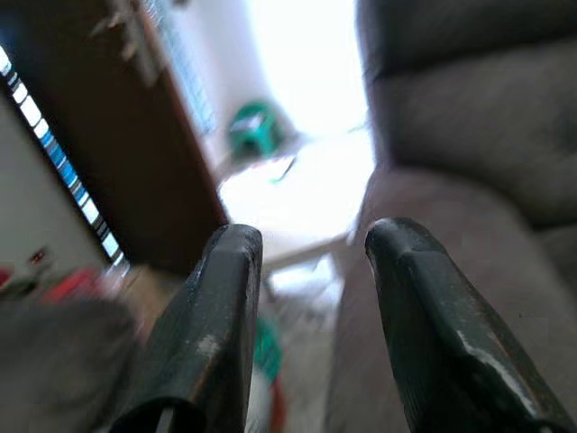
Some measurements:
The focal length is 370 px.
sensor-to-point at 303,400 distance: 85.6 cm
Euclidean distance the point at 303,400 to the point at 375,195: 53.0 cm
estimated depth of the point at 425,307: 6.4 cm
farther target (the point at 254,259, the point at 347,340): The point at 347,340
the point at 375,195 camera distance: 65.3 cm
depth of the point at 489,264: 40.6 cm
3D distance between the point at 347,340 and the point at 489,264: 19.3 cm
